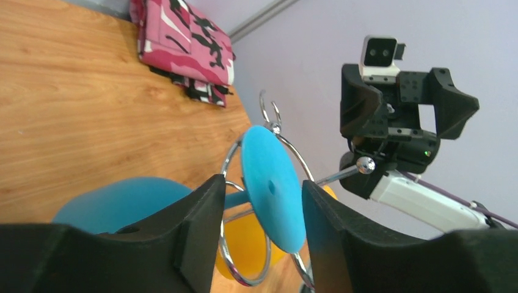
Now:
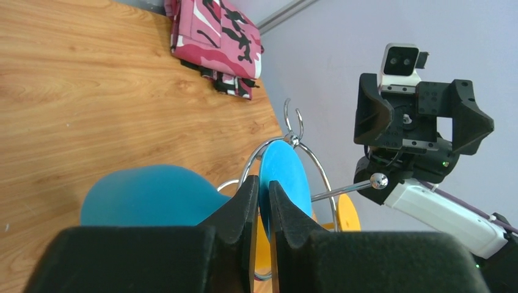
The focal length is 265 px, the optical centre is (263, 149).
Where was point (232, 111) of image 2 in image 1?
[206, 118]
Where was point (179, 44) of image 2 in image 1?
[147, 50]
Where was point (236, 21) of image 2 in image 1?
[205, 28]
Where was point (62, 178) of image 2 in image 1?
[13, 192]
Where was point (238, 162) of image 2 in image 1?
[215, 169]
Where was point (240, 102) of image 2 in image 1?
[214, 109]
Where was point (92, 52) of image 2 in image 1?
[49, 55]
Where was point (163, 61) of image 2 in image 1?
[130, 68]
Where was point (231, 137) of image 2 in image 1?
[207, 145]
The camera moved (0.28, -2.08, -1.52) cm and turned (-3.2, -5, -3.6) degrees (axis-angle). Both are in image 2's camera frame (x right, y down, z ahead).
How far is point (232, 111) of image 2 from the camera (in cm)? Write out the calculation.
Match in image 1: (206, 118)
Lens distortion: small
Without the rotation = (206, 118) rotated by (3.2, 5, 3.6) degrees = (232, 101)
Disparity in y = 101 - 111 = -10 px
Pixels from centre = 101 - 149 = -48 px
Depth = (focal length * move down - pixels from centre * move ahead) / disparity = (265 * (-2.08) - (-48) * (-1.52)) / (-10) = (-551.2 - 72.96) / (-10) = -624.16 / (-10) = 62.4 cm
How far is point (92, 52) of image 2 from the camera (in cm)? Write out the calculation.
Match in image 1: (49, 55)
Lens distortion: small
Without the rotation = (49, 55) rotated by (3.2, 5, 3.6) degrees = (87, 32)
Disparity in y = 32 - 52 = -20 px
Pixels from centre = 32 - 149 = -117 px
Depth = (focal length * move down - pixels from centre * move ahead) / disparity = (265 * (-2.08) - (-117) * (-1.52)) / (-20) = (-551.2 - 177.84) / (-20) = -729.04 / (-20) = 36.5 cm
